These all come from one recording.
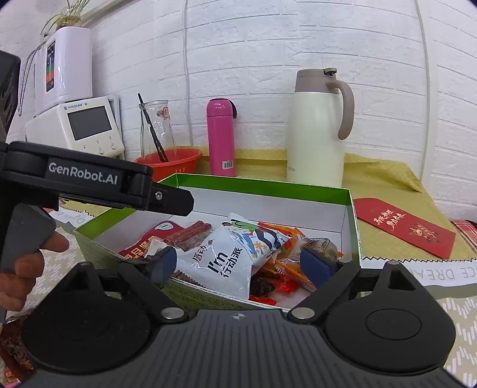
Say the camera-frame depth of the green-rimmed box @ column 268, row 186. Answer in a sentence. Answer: The z-distance from the camera to the green-rimmed box @ column 268, row 186 is 315 millimetres.
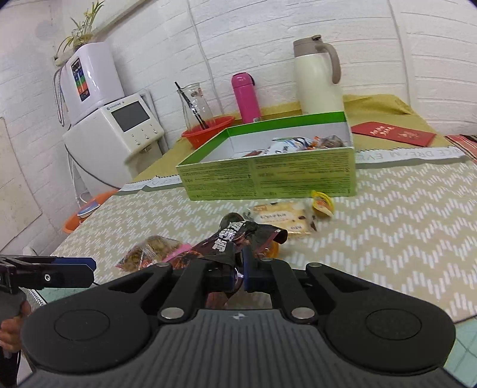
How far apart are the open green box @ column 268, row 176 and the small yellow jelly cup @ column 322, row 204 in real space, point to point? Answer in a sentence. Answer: Going straight from the open green box @ column 268, row 176 to the small yellow jelly cup @ column 322, row 204 covers 86 millimetres.
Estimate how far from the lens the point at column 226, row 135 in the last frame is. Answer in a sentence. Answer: The point at column 226, row 135 in the last frame lies at roughly 520 millimetres from the camera.
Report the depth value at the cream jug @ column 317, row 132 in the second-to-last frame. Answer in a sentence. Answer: The distance from the camera to the cream jug @ column 317, row 132 in the second-to-last frame is 409 millimetres.
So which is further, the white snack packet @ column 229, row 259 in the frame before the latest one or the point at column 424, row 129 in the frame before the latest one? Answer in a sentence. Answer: Of the white snack packet @ column 229, row 259 in the frame before the latest one and the point at column 424, row 129 in the frame before the latest one, the camera is farther from the point at column 424, row 129 in the frame before the latest one.
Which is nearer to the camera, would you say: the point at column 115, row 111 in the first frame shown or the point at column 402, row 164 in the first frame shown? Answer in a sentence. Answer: The point at column 115, row 111 in the first frame shown and the point at column 402, row 164 in the first frame shown differ in depth, and the closer of them is the point at column 402, row 164 in the first frame shown.
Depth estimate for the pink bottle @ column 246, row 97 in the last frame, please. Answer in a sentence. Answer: The depth of the pink bottle @ column 246, row 97 in the last frame is 640 millimetres.
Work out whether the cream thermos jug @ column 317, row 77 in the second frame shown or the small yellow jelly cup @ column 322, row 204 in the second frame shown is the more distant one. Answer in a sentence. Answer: Comparing the small yellow jelly cup @ column 322, row 204 in the second frame shown and the cream thermos jug @ column 317, row 77 in the second frame shown, the more distant object is the cream thermos jug.
